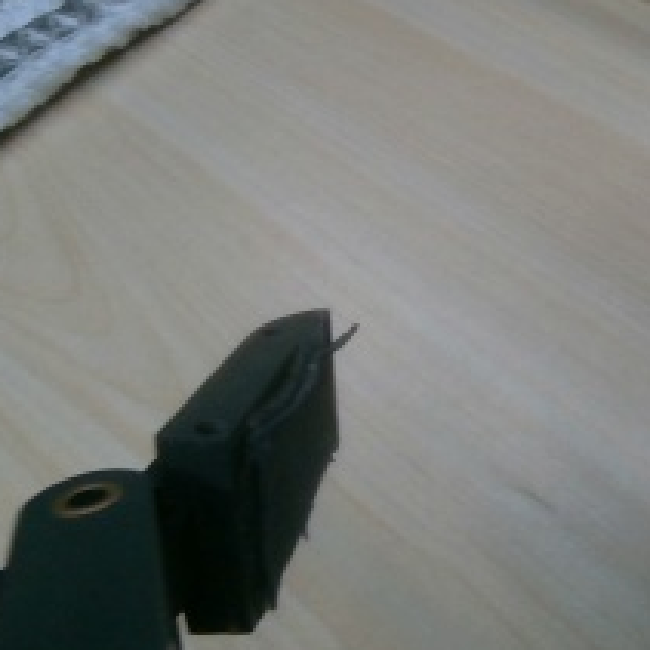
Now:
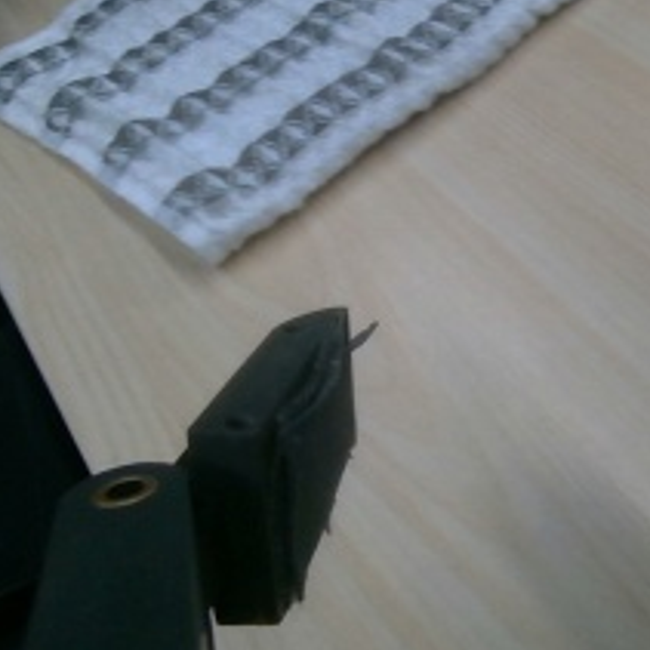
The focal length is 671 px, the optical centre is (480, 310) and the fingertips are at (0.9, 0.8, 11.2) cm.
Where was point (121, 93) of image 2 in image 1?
out of view
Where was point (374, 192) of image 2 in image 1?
[70, 128]
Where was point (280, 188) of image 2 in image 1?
out of view
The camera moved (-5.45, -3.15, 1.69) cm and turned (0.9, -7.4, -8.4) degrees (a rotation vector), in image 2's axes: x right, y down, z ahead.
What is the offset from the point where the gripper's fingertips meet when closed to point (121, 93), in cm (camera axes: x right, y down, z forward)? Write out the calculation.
In image 1: out of view, so can't triangulate
Estimated depth ≈ 21.4 cm
Right of the camera ≈ -11.6 cm
Down from the camera ≈ -7.0 cm
From the fingertips = (right, down, depth) − fingertips = (-11.6, -7.0, 21.4) − (0.9, 0.8, 11.2) = (-12.5, -7.8, 10.2) cm
If I closed now, would that point be between the fingertips? no
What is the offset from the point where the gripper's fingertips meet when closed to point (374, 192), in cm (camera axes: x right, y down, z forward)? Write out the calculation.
In image 1: (70, 128)
Lens distortion: small
With the camera's turn undone = (70, 128) rotated by (-0.9, 7.4, 8.4) degrees = (209, 102)
Shift in x = 209 − 374 = -165 px
Pixels from centre = 209 − 480 = -271 px
Depth = (focal length × move right − pixels from centre × move ahead) / shift = (671 × (-5.45) − (-271) × 1.69) / (-165) = (-3656.95 − (-457.99)) / (-165) = -3198.96 / (-165) = 19.4 cm
Right of the camera = (x − centre x) × depth / focal length = (374 − 480) × 19.4 / 671 = -3.1 cm
Down from the camera = (y − centre y) × depth / focal length = (192 − 310) × 19.4 / 671 = -3.4 cm
From the fingertips = (right, down, depth) − fingertips = (-3.1, -3.4, 19.4) − (0.9, 0.8, 11.2) = (-4.0, -4.2, 8.2) cm
If I closed now, would that point be between the fingertips? no
